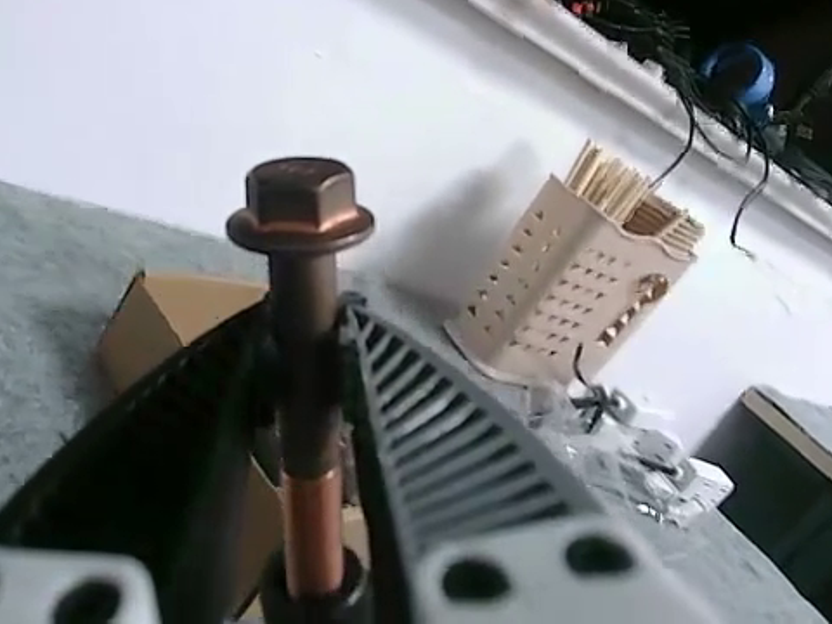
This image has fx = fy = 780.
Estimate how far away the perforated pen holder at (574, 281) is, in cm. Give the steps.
Real size ≈ 15.1 cm
Opposite edges: (507, 380), (617, 224)
Apparent size = √((617 - 507)² + (380 - 224)²) = 191 px
Distance from the camera = focal length · real size / apparent size = 780 · 15.1 / 191 = 61.7 cm
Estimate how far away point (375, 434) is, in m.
0.101
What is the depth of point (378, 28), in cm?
53.9
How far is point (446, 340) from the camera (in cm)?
63.9
